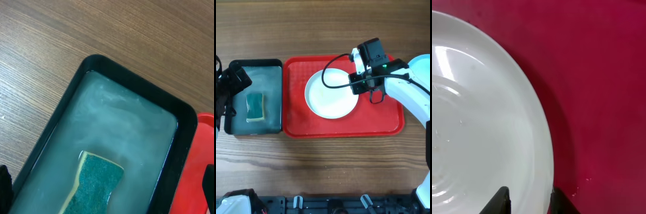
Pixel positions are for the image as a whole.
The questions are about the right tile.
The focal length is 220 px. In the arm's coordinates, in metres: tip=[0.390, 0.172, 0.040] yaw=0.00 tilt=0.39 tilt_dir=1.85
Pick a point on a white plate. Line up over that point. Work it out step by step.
White plate: pixel (433, 99)
Where the gripper would land: (537, 169)
Error right in the picture: about -0.071 m
Error up in the picture: about 0.045 m
Picture right, in the arm's axes = (cos(yaw), sin(yaw)) = (cos(0.00), sin(0.00)) = (1.000, 0.000)
Picture up, in the arm's axes = (-sin(yaw), cos(yaw)) = (0.000, 1.000)
Move = error right * picture right + error up * picture up = -0.071 * (1.000, 0.000) + 0.045 * (0.000, 1.000) = (-0.071, 0.045) m
Target = tip + move = (0.390, 0.172) + (-0.071, 0.045) = (0.319, 0.217) m
Distance to move = sqrt((-0.071)^2 + 0.045^2) = 0.084 m
Lined up already (within 0.02 m)? 0.084 >= 0.02, so no
